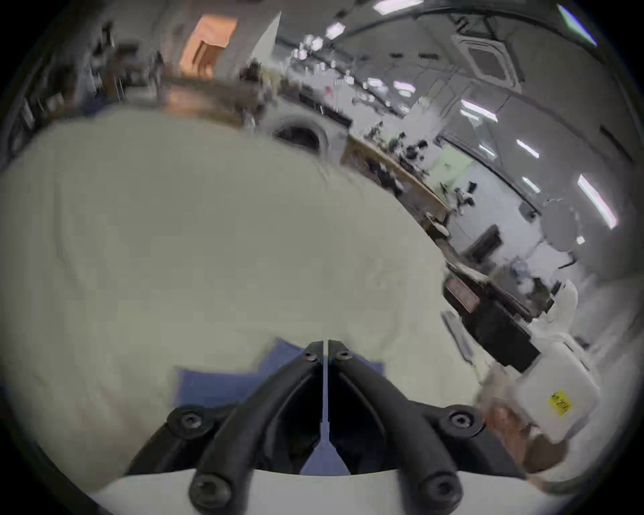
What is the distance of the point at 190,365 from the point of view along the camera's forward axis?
14.1 cm

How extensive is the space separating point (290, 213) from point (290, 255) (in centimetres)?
12.7

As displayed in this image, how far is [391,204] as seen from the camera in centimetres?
98.1

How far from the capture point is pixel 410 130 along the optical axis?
4984mm

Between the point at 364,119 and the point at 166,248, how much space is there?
8453mm

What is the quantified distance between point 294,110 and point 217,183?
1.00 m

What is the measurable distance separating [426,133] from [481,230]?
391.2 centimetres

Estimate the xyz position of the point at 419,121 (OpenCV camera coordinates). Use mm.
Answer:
(3213, -4531, 4725)

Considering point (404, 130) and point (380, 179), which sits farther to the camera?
point (404, 130)

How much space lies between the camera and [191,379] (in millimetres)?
132

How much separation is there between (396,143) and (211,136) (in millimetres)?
5490

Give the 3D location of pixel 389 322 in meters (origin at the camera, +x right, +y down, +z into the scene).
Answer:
(0.129, 0.122, 0.336)

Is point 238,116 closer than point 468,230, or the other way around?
point 238,116

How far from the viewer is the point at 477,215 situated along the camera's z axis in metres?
3.56

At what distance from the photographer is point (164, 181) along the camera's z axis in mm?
262

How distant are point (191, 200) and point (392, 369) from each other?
44.5cm

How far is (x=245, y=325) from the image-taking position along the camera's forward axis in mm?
205

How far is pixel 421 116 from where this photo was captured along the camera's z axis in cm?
460.7

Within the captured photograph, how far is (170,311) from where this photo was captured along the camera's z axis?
0.16 m

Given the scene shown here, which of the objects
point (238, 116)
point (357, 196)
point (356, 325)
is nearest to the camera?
point (356, 325)

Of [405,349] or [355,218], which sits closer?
[405,349]

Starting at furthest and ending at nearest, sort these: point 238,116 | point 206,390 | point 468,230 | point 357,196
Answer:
1. point 468,230
2. point 238,116
3. point 357,196
4. point 206,390

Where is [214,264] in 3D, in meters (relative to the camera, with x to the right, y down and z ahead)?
(-0.145, 0.009, 0.232)
